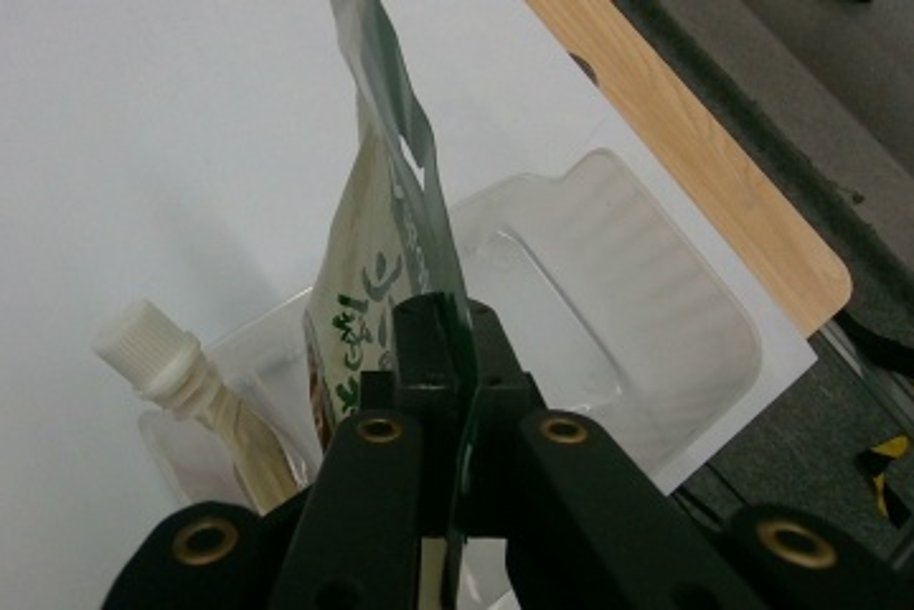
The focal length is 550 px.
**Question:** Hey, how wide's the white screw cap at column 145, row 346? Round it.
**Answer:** approximately 2 cm

